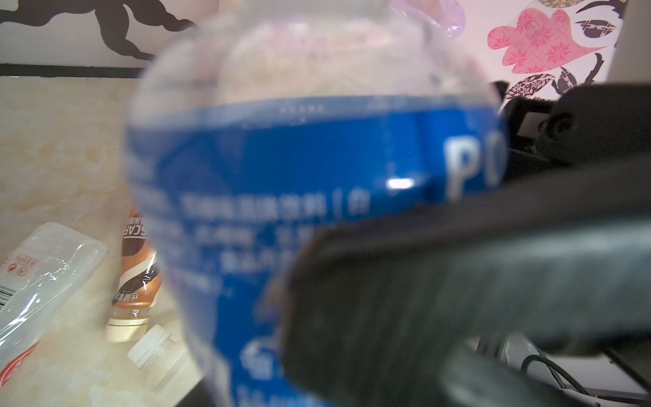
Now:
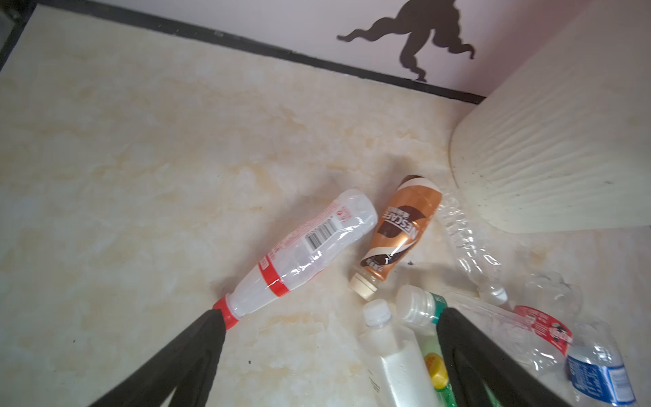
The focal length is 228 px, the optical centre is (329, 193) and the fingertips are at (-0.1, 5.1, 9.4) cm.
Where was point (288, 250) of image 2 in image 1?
out of view
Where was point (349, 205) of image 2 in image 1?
[29, 249]
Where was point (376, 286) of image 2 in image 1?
[143, 316]
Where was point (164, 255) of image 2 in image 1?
out of view
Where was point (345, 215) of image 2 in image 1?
[23, 266]
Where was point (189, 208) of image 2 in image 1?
out of view
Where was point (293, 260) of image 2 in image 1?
out of view
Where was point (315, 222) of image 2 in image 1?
out of view
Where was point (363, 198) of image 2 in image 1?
[58, 230]
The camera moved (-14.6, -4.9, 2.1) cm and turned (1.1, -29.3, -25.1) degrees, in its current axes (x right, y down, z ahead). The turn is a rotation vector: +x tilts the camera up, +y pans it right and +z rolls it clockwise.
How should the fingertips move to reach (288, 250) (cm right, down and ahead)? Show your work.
Match in image 1: out of view, so can't triangulate
Estimated depth ≈ 24.8 cm
Right of the camera ≈ -4.5 cm
Down from the camera ≈ 5.8 cm
Offset = (right, down, depth) - fingertips = (-4.5, 5.8, 24.8) - (-0.1, 5.1, 9.4) = (-4.4, 0.7, 15.4) cm
Between the fingers? no
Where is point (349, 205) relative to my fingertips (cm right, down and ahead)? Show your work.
Match in image 1: (29, 249)
Lens distortion: small
Corrected for the turn = (29, 249) rotated by (-1.1, 29.3, 25.1) degrees = (230, 166)
Disparity in x = 230 - 349 = -119 px
Pixels from centre = 230 - 329 = -99 px
Depth = (focal length * move right - pixels from centre * move ahead) / disparity = (228 * (-14.6) - (-99) * 2.1) / (-119) = (-3328.8 - (-207.9)) / (-119) = -3120.9 / (-119) = 26.2 cm
Right of the camera ≈ 2.3 cm
Down from the camera ≈ 1.2 cm
Offset = (right, down, depth) - fingertips = (2.3, 1.2, 26.2) - (-0.1, 5.1, 9.4) = (2.4, -3.9, 16.8) cm
Between the fingers? no
